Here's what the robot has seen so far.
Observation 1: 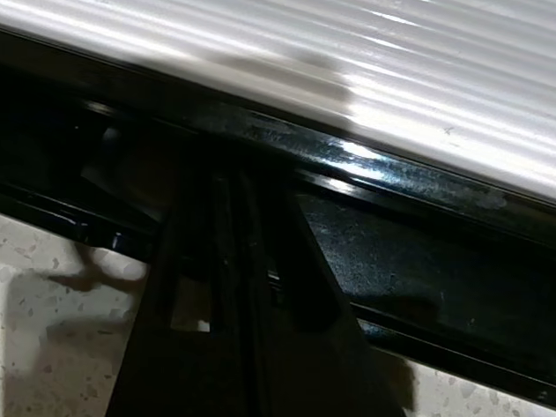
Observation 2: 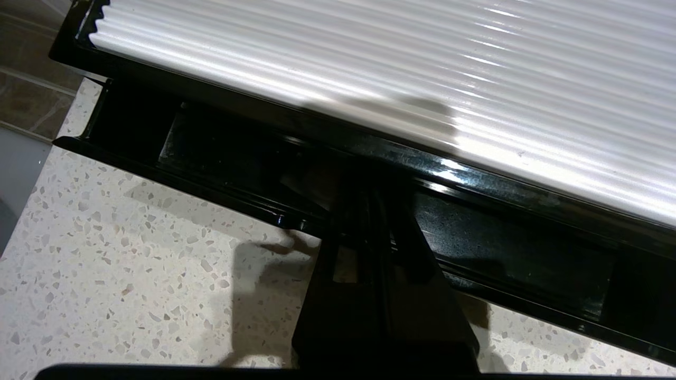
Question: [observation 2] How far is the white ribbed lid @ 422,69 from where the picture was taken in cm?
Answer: 9.5

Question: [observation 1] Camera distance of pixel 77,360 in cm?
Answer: 15.8

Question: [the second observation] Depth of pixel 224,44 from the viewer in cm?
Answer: 10.2

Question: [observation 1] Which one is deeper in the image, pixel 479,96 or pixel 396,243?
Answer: pixel 396,243

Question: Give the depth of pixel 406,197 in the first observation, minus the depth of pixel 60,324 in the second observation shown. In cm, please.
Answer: -6.3

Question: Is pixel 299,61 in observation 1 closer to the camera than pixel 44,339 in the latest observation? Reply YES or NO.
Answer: YES.

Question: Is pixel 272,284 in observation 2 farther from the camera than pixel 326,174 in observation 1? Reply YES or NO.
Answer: YES.

